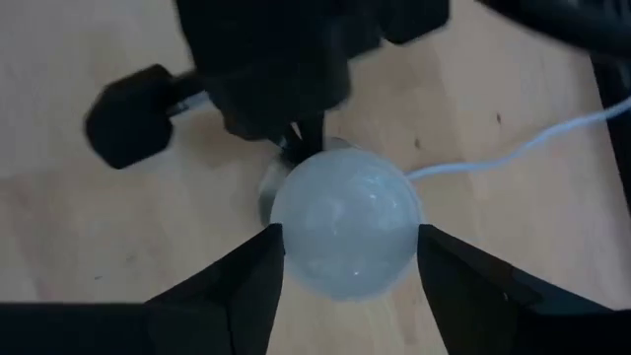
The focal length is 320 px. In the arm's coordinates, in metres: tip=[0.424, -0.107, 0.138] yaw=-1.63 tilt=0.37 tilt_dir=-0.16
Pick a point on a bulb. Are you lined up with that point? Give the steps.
Bulb: at (344, 222)
Where the gripper would land: (347, 233)
Error right in the picture ≈ -0.001 m
Error up in the picture ≈ 0.004 m
Picture right, in the arm's axes = (cos(yaw), sin(yaw)) = (cos(-1.63), sin(-1.63)) = (-0.059, -0.998)
Picture up, in the arm's axes = (-sin(yaw), cos(yaw)) = (0.998, -0.059)
Move = error right * picture right + error up * picture up = -0.001 * (-0.059, -0.998) + 0.004 * (0.998, -0.059) = (0.004, 0.001) m
Goal = tip + move = (0.424, -0.107) + (0.004, 0.001) = (0.428, -0.106) m
Length of the move = sqrt(0.004^2 + 0.001^2) = 0.004 m
Lined up (within 0.02 m)? 0.004 < 0.02, so yes
